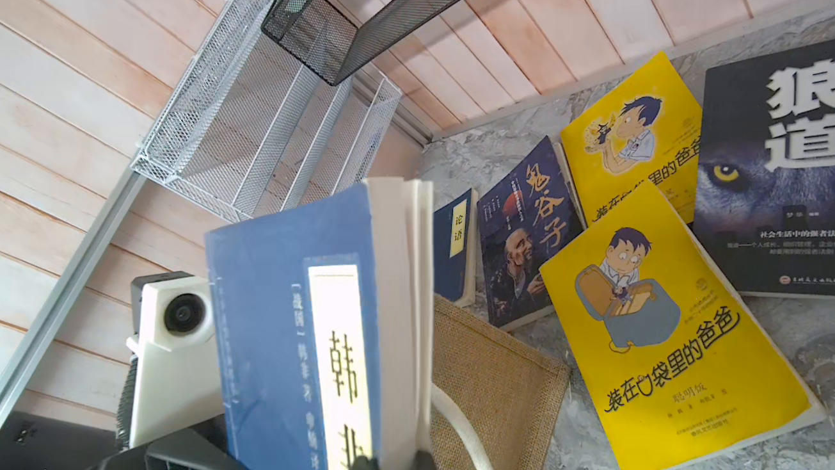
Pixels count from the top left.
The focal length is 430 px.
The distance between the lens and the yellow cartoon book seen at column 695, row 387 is 34.5 centimeters.
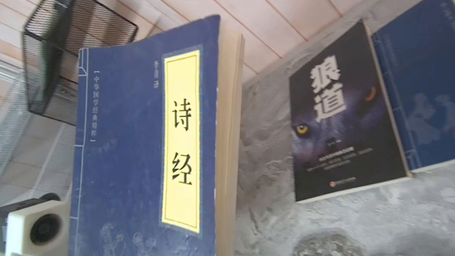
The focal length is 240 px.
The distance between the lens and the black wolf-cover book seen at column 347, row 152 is 30.2 centimeters.
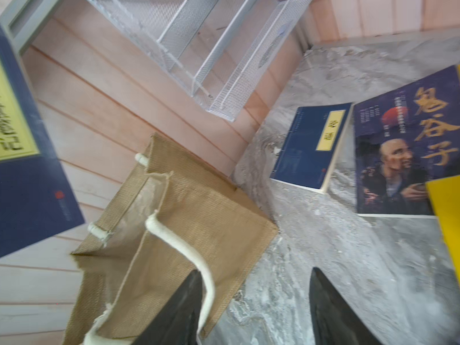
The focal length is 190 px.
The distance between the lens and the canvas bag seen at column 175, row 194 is 23.3 centimeters.
